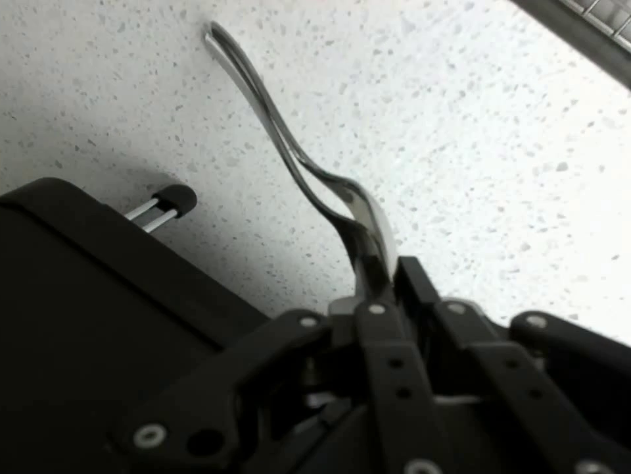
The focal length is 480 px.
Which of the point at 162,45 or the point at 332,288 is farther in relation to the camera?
the point at 332,288

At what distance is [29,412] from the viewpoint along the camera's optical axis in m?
0.14

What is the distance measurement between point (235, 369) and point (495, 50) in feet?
0.56

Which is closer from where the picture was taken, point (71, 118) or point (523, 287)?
point (523, 287)

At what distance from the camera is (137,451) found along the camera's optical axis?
7.9cm

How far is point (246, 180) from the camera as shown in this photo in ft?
0.85

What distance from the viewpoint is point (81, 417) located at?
0.15 metres

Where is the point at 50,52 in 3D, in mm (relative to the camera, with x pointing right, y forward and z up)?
(-147, 263, 102)

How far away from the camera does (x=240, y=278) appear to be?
0.29m

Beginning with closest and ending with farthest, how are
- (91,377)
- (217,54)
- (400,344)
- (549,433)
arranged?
(549,433), (400,344), (91,377), (217,54)

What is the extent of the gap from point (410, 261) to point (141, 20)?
183 mm

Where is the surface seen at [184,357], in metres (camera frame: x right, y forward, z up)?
(-0.051, 0.185, -0.046)

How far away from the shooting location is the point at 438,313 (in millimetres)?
128

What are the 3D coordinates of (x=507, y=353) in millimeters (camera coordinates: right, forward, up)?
(40, 103, -25)

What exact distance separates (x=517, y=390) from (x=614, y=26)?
379 mm

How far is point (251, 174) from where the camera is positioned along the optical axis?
0.847 feet

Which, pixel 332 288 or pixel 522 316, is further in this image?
pixel 332 288

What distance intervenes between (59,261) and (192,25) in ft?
0.42

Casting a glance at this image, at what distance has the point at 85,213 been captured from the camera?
8.31 inches

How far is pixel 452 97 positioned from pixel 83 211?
0.17 metres

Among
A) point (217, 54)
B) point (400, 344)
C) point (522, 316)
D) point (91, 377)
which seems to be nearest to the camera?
point (400, 344)

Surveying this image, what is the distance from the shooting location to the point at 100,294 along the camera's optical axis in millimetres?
188

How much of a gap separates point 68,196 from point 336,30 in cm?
14.2
